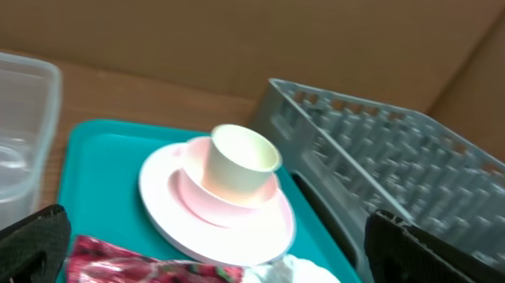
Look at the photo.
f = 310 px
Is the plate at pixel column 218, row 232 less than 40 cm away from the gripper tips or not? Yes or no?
yes

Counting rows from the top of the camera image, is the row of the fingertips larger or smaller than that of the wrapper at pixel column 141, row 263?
smaller

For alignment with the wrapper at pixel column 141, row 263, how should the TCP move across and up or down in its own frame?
left: 6.0 cm / down: 14.2 cm

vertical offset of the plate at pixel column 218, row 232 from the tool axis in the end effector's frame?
down: 18.0 cm

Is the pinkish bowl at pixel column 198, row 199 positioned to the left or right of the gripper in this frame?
left

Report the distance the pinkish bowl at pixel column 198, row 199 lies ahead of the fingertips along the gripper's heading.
17.6 cm

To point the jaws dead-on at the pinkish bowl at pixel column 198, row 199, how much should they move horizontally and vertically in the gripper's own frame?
left: 2.1 cm / down: 14.9 cm

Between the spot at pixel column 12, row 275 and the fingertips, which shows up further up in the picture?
the fingertips

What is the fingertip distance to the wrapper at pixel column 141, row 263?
18.1 cm

